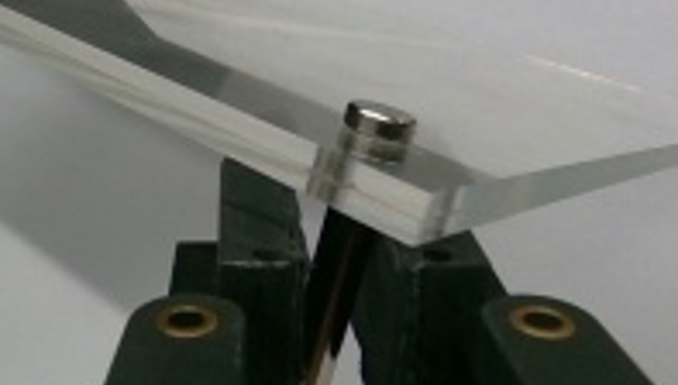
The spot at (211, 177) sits 27.2 centimetres from the camera.
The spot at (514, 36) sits 32.5 centimetres from the camera.
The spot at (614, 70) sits 30.1 centimetres from the camera.
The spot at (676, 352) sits 20.9 centimetres from the camera.
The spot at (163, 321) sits 7.0 centimetres from the camera.
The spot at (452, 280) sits 7.8 centimetres from the camera.
